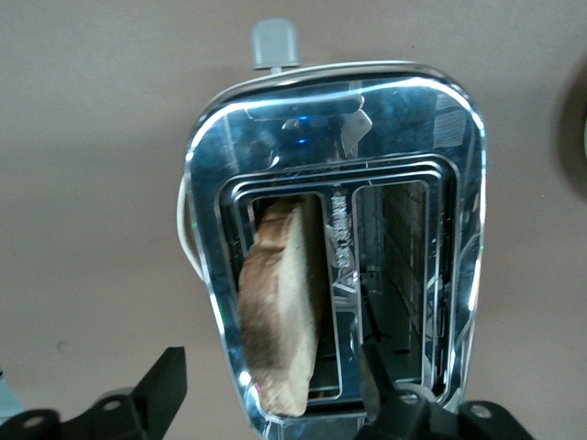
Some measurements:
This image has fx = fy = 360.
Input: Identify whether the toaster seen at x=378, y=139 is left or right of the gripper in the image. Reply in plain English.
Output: Aligning the TCP with the toaster seen at x=378, y=139 requires a shift to the right.
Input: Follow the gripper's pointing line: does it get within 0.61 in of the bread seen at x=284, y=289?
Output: nope
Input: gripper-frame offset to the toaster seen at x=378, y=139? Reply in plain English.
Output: The hand-frame displacement from the fingertips to the toaster seen at x=378, y=139 is 1.9 in to the right, 4.0 in up and 0.3 in forward.
